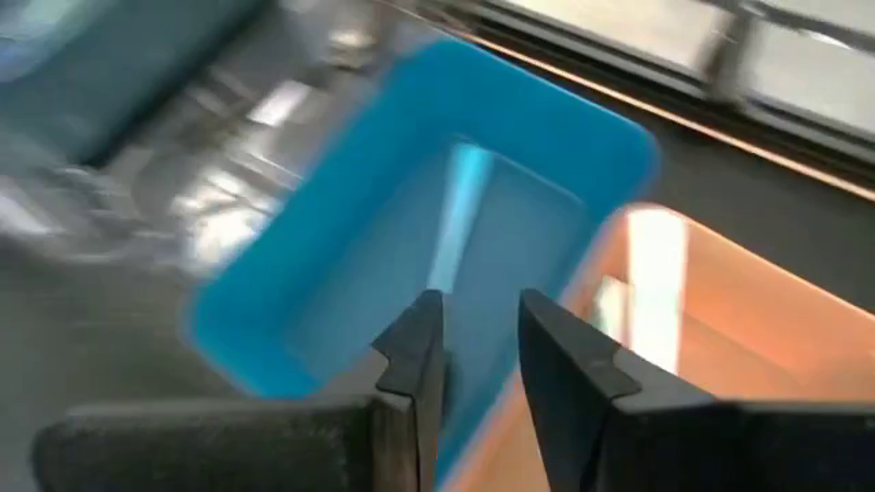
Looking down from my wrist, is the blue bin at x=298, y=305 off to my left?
yes
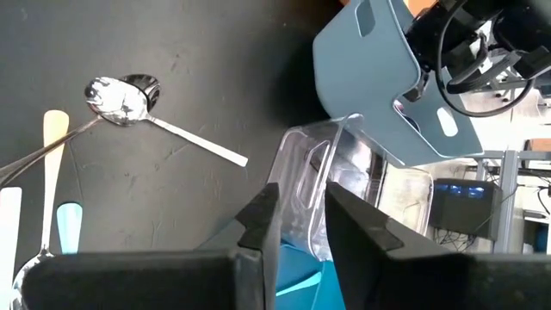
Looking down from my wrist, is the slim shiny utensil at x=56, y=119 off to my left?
yes
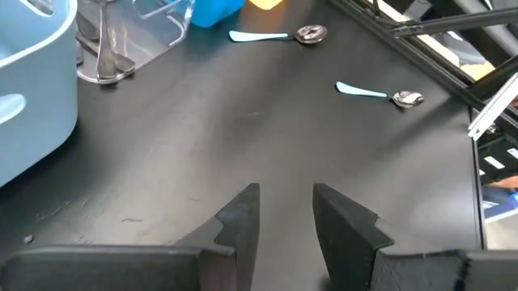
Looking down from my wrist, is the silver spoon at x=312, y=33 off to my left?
no
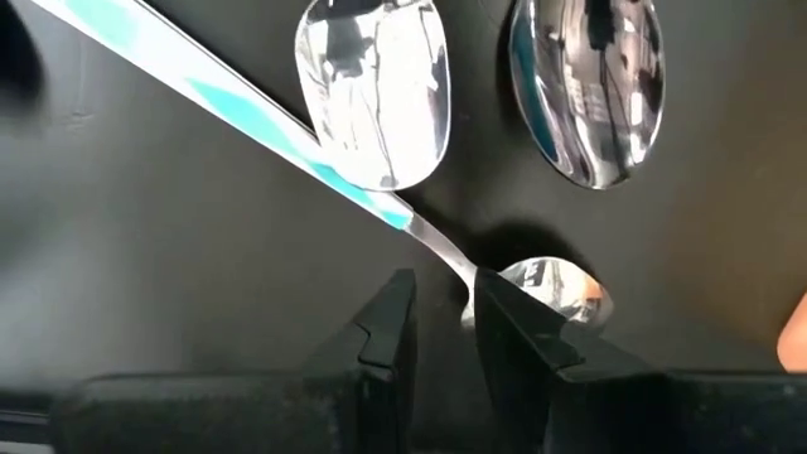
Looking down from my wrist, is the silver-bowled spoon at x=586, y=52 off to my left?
no
